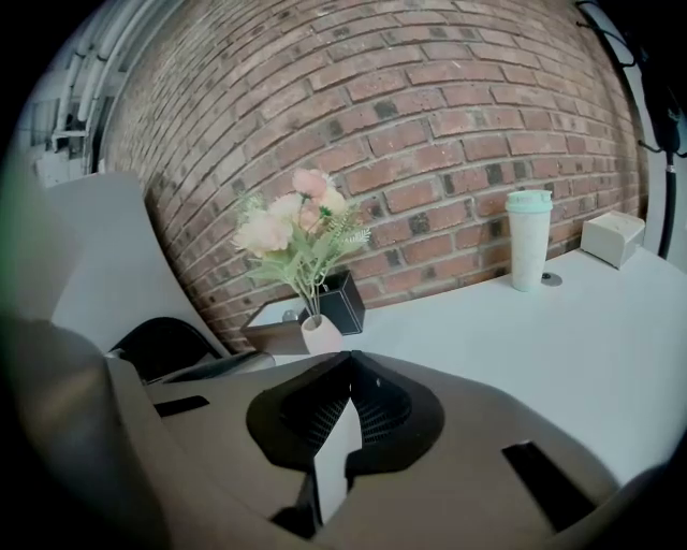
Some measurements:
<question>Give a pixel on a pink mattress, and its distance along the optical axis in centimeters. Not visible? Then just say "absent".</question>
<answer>absent</answer>
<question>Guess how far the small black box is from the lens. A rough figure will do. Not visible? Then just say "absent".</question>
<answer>roughly 31 centimeters</answer>
